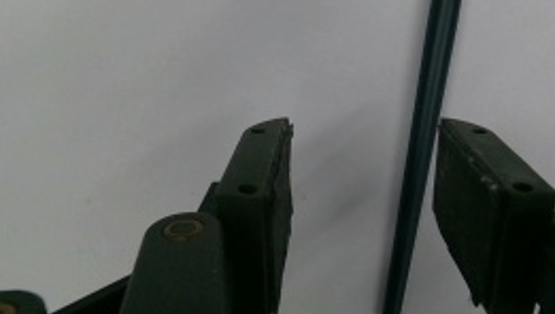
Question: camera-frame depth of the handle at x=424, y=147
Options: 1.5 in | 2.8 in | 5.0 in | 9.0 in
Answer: 5.0 in

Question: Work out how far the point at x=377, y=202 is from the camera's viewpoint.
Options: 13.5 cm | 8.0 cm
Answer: 13.5 cm

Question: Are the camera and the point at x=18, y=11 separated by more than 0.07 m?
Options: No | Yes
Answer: Yes

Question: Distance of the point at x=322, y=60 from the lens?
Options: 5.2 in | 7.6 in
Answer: 5.2 in

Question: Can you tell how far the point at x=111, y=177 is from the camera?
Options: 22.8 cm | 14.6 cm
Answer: 14.6 cm

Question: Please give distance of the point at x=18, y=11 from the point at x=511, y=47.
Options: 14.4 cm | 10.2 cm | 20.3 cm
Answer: 14.4 cm

